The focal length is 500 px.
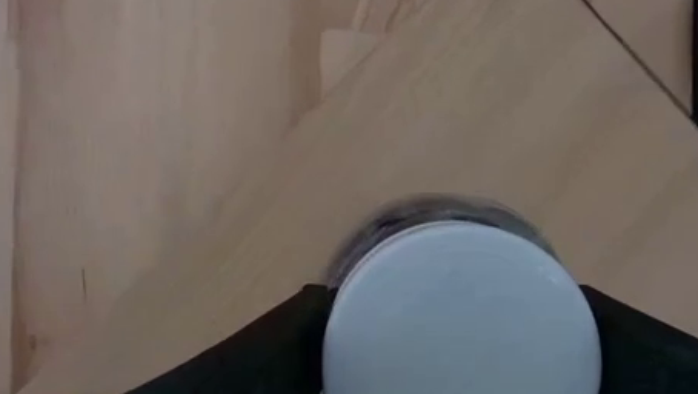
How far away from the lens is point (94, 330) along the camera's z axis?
0.609ft

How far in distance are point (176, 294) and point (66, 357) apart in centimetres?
4.5

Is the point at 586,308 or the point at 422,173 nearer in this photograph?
the point at 586,308

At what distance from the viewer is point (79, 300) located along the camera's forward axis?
0.230 m

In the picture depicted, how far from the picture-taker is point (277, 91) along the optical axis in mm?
226

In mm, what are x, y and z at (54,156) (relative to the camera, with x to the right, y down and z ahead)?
(-126, -17, 230)

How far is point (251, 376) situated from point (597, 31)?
0.572 ft

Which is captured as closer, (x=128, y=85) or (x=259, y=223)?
(x=259, y=223)

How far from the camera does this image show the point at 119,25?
0.749ft

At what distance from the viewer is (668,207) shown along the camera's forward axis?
177mm

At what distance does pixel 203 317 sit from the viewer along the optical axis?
0.600 feet

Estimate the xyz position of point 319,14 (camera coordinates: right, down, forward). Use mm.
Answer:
(-12, -79, 225)

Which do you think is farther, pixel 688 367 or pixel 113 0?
pixel 113 0

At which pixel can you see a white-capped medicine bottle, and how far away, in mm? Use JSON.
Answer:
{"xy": [462, 360], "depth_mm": 80}

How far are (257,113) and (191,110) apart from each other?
0.093 ft

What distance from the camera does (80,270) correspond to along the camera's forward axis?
230mm

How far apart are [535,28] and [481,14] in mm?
20

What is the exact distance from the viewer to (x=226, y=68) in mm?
227
